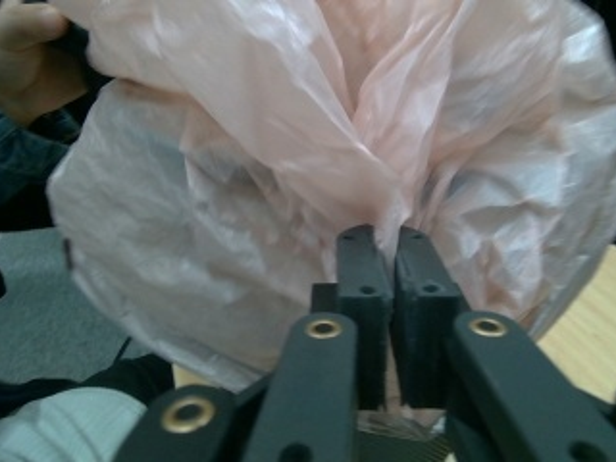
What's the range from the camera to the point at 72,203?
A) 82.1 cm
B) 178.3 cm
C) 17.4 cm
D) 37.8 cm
C
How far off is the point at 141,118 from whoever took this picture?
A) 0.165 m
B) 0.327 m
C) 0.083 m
A
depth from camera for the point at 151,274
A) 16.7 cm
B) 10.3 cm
A
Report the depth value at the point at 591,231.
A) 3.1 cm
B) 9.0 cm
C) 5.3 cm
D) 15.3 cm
D
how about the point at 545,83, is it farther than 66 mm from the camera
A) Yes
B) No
A
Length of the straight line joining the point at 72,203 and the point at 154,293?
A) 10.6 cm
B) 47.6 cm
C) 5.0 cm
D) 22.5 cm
C
